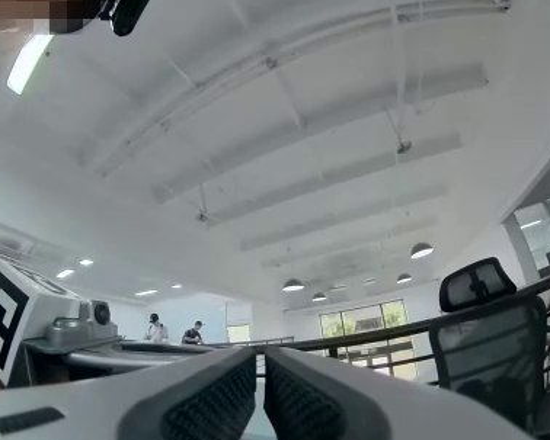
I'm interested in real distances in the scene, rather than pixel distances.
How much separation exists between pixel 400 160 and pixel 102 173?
4828mm

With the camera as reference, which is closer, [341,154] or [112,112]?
[112,112]

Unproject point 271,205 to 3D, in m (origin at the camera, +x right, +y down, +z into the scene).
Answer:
(-0.070, -0.294, 4.367)

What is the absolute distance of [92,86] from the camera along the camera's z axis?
1.709 meters

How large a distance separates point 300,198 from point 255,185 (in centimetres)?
97.9

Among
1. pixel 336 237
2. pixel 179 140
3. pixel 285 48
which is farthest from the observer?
pixel 336 237

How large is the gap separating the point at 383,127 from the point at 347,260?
4.314 metres

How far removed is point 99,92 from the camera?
1.800 metres

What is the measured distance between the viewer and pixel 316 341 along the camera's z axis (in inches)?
54.05

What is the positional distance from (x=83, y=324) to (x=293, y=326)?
6596 millimetres

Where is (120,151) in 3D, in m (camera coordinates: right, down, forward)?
(-1.989, -0.923, 2.409)

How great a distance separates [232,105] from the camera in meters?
2.484

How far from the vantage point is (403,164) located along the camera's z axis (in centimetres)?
370.4

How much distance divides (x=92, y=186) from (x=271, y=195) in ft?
10.237

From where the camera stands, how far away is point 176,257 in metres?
3.922

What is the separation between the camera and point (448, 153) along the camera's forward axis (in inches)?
135.79

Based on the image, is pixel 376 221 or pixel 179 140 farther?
pixel 376 221

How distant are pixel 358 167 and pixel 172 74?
10.729 feet

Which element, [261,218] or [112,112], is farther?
[261,218]

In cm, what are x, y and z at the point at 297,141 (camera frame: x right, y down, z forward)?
(31.3, -108.5, 293.6)

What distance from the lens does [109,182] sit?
2877 millimetres

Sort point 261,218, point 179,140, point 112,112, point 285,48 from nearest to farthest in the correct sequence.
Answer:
point 285,48
point 112,112
point 179,140
point 261,218

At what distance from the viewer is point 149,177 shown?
3297 mm
